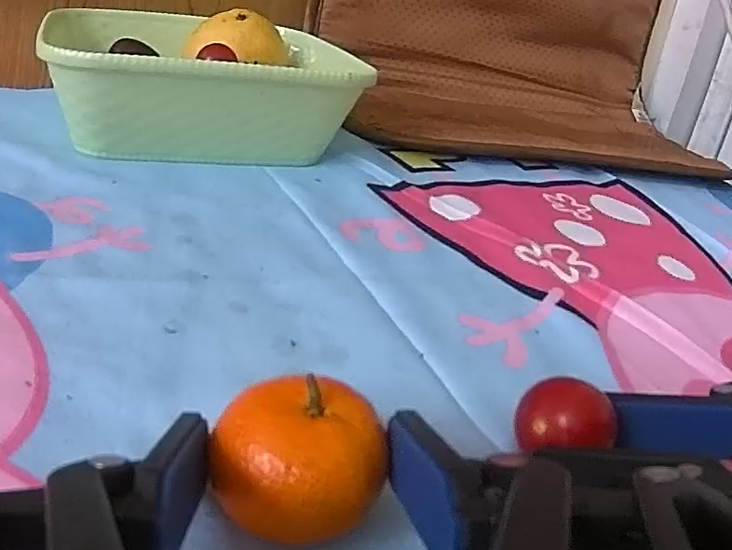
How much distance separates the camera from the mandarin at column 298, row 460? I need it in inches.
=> 5 in, roughly.
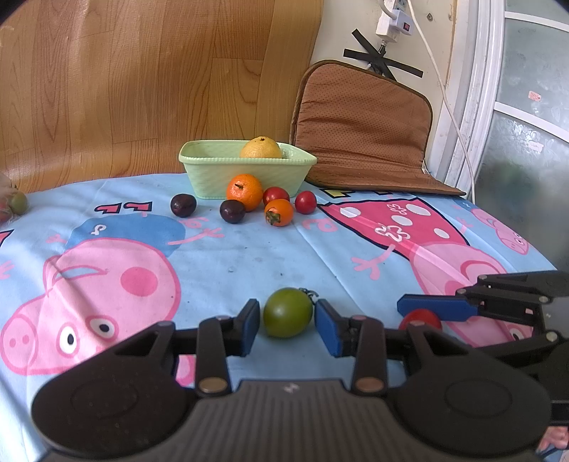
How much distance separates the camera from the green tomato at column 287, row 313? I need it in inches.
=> 5 in, roughly.
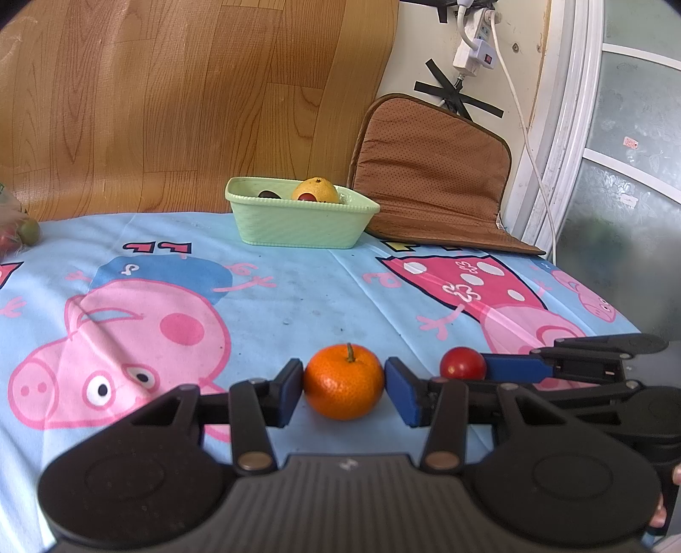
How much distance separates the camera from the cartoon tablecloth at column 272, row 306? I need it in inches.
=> 9 in, roughly.
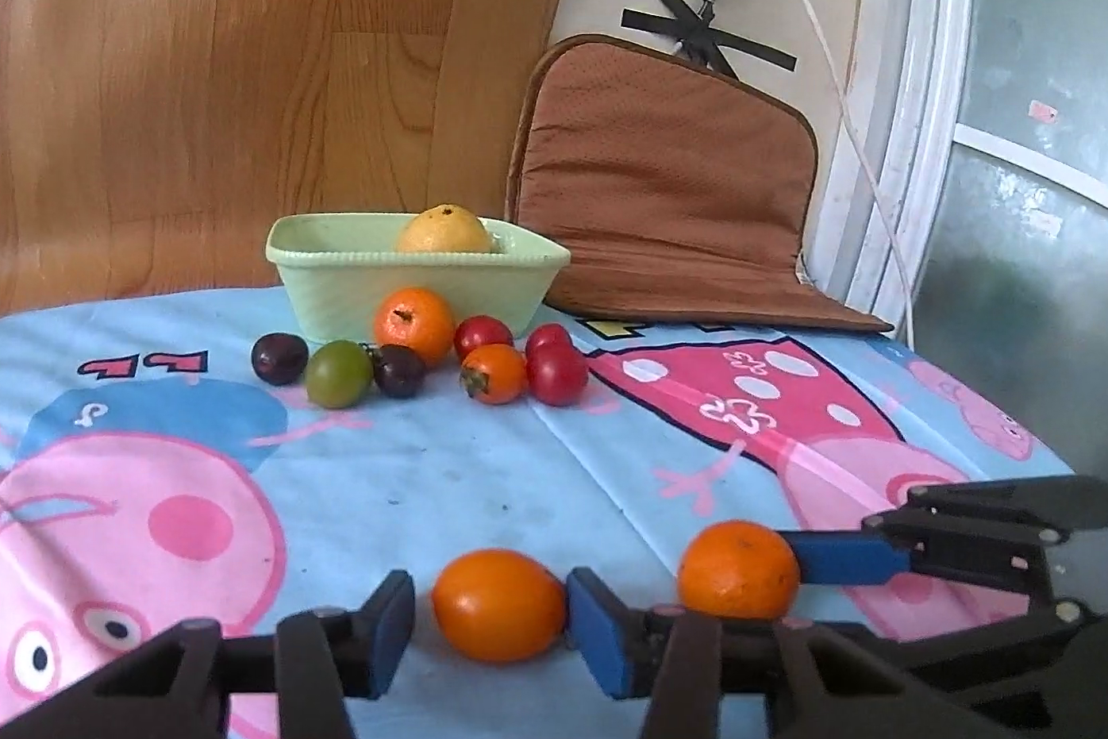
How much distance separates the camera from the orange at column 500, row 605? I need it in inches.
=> 6 in, roughly.
